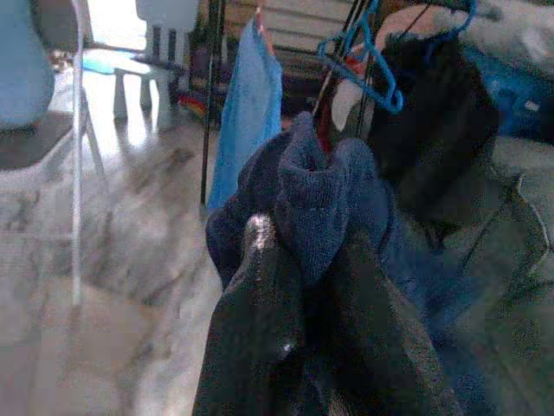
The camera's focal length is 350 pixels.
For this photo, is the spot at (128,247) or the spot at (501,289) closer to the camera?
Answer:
spot at (501,289)
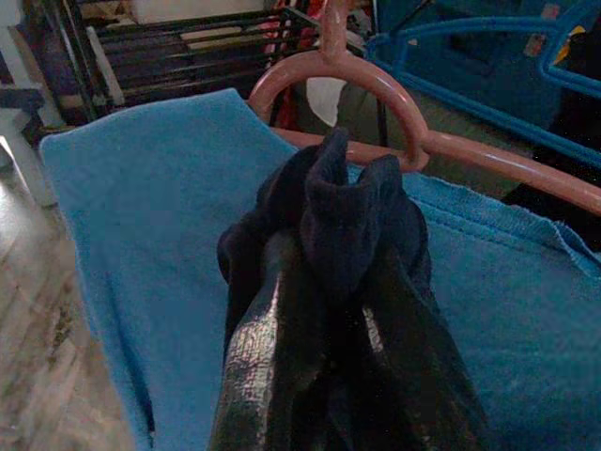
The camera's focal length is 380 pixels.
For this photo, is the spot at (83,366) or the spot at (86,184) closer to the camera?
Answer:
spot at (86,184)
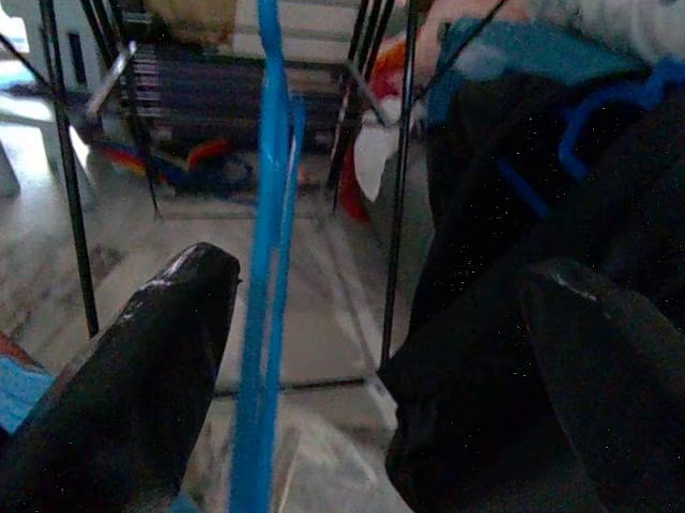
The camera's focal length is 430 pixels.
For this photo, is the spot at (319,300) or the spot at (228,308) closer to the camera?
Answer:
spot at (228,308)
